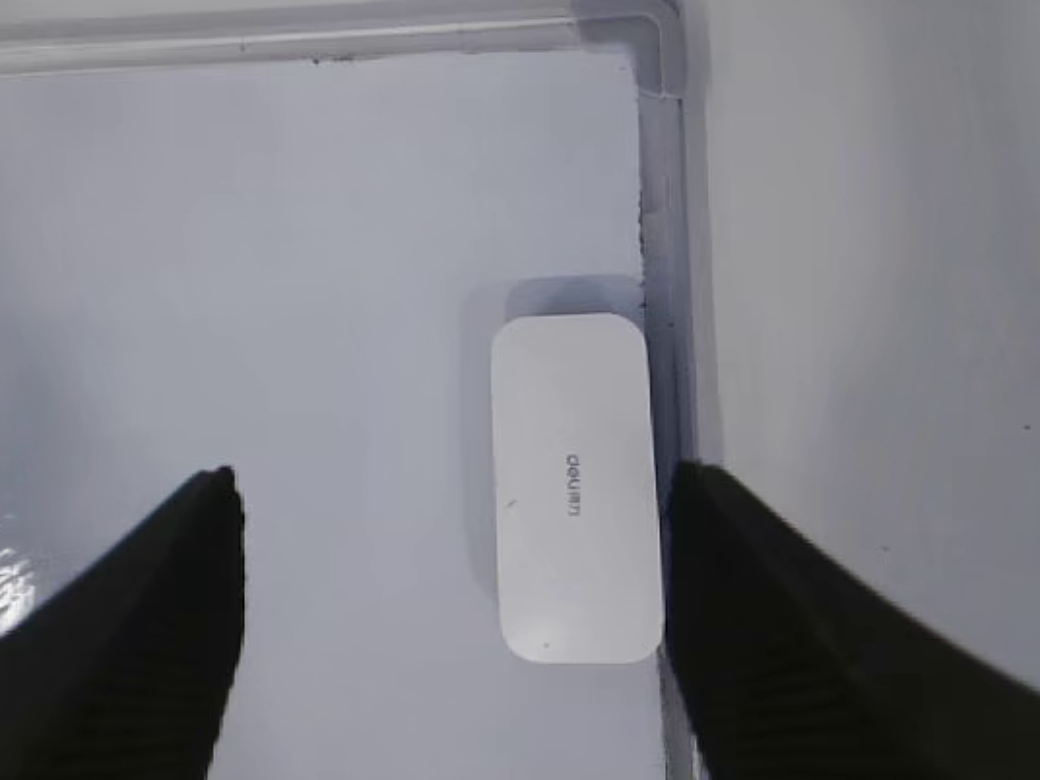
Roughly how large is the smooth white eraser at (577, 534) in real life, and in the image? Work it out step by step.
Real size ≈ 13.0 cm
Edge pixels: (569, 317), (583, 662)
Size in the image = √((583 − 569)² + (662 − 317)²) = 345 px
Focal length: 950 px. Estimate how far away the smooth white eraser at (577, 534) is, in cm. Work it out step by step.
Distance from the camera = focal length × real size / size in the image = 950 × 13.0 / 345 = 35.8 cm
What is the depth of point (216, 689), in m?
0.11
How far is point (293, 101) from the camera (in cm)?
43.2
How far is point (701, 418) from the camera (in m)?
0.39
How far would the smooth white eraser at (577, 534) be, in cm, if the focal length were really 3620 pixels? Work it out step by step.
Distance from the camera = focal length × real size / size in the image = 3620 × 13.0 / 345 = 136.4 cm
